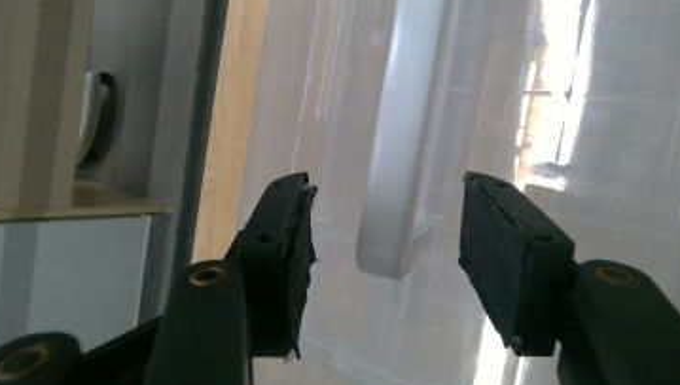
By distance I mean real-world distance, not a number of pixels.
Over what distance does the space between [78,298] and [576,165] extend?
1473mm

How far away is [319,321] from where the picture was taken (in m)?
0.395

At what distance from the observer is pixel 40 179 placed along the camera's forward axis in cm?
119.3

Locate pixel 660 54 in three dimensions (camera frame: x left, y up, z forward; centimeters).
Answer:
(-19.8, 8.6, 24.7)

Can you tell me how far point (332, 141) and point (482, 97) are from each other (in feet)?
0.459

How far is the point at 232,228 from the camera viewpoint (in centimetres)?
46.0

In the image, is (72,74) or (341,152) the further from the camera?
(72,74)

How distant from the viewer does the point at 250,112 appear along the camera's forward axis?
447 millimetres

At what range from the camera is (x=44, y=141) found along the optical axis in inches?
46.66

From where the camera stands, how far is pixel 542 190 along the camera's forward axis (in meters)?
0.285

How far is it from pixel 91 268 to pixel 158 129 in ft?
1.791

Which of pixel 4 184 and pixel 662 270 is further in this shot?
pixel 4 184

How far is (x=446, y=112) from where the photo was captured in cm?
32.4

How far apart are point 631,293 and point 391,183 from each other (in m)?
0.058

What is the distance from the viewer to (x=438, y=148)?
1.077ft

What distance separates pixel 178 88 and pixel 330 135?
129.2 cm

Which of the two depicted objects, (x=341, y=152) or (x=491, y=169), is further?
(x=341, y=152)

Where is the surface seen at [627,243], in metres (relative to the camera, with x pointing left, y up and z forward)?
(-0.183, -0.033, 0.259)

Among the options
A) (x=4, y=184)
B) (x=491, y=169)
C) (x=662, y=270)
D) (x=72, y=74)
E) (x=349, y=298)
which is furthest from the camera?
(x=72, y=74)

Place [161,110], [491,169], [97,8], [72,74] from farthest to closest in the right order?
[97,8]
[161,110]
[72,74]
[491,169]

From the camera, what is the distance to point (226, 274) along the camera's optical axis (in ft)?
0.232

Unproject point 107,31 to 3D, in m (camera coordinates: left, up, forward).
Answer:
(1.015, 0.702, 1.775)

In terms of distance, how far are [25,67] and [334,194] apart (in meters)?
1.175
